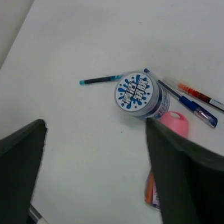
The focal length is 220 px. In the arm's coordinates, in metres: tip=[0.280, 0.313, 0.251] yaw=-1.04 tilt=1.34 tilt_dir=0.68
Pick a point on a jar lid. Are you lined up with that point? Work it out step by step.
Jar lid: pixel (137, 94)
Where the gripper would land if lowered vertically: (182, 160)
Error right in the image: about -0.032 m
Error up in the image: about 0.085 m
Image right, in the arm's axes = (cos(yaw), sin(yaw)) = (cos(-1.04), sin(-1.04)) = (0.506, -0.862)
Image up, in the arm's axes = (-sin(yaw), cos(yaw)) = (0.862, 0.506)
Move = error right * image right + error up * image up = -0.032 * (0.506, -0.862) + 0.085 * (0.862, 0.506) = (0.057, 0.071) m
New position = tip + move = (0.280, 0.313) + (0.057, 0.071) = (0.337, 0.384) m
Distance to move = sqrt(0.057^2 + 0.071^2) = 0.091 m
Lined up (within 0.02 m)? 0.091 >= 0.02, so no
